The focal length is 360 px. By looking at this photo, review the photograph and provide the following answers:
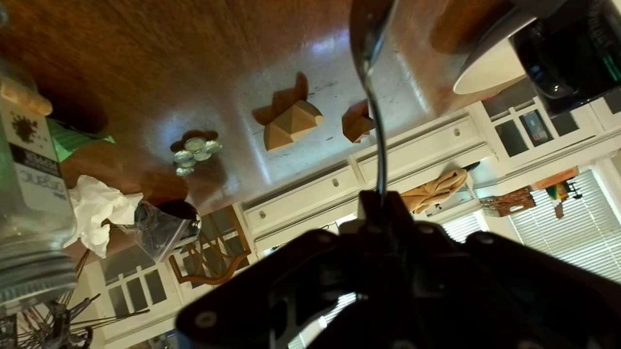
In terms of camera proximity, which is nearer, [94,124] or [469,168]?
[94,124]

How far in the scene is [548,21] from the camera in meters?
0.31

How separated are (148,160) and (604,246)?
2.56 metres

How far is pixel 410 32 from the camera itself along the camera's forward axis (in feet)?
0.93

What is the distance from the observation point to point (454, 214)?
211.0 centimetres

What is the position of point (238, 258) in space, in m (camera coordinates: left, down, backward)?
(0.393, 0.435, -1.866)

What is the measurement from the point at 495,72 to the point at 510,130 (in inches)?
66.18

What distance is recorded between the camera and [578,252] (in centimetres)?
206.3

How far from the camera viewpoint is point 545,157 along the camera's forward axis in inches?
71.75

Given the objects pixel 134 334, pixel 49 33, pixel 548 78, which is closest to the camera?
pixel 49 33

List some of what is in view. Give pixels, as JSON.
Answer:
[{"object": "metal spoon", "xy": [377, 121]}]

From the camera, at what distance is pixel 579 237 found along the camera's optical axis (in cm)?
207.7

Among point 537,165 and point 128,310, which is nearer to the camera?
point 537,165

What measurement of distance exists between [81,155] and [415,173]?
5.816ft

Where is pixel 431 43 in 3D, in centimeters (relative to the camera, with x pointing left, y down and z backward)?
(-10.8, -12.0, -32.5)

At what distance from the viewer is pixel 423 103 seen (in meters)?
0.53

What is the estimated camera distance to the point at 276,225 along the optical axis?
1.88 m

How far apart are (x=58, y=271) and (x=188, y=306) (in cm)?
7.5
